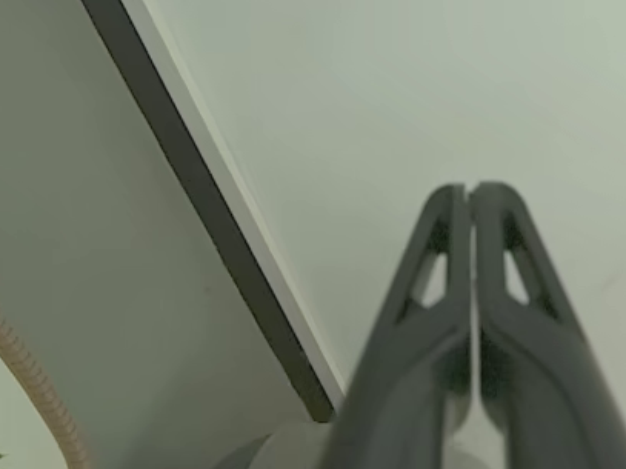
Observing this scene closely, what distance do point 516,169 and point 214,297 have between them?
1.259 feet

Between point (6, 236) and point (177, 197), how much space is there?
0.230m

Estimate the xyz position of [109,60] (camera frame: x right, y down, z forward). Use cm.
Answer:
(-19.9, -17.5, 77.9)

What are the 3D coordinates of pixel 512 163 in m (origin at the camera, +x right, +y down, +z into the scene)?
(0.199, -0.070, 0.729)

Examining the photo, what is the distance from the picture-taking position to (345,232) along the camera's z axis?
85.3 cm

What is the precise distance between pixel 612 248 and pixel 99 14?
570 millimetres

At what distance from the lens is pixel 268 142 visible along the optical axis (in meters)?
0.801

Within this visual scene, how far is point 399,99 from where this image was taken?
0.719m

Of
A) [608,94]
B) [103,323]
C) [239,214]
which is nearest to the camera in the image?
[608,94]

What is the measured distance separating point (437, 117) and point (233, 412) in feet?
1.429

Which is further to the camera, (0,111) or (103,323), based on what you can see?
(103,323)

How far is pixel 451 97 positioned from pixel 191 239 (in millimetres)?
346

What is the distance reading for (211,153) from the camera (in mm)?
818

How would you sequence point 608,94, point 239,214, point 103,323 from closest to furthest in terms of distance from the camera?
point 608,94
point 103,323
point 239,214

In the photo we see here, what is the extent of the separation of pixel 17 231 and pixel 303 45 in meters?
0.292

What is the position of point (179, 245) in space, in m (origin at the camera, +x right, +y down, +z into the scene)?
(-0.141, 0.009, 0.862)

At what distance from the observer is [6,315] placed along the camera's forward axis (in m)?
0.659

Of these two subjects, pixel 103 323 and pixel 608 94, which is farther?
pixel 103 323

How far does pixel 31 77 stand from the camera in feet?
2.272

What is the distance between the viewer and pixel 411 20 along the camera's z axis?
0.661 metres

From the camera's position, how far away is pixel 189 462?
852 millimetres

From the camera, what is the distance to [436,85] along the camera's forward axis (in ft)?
2.286
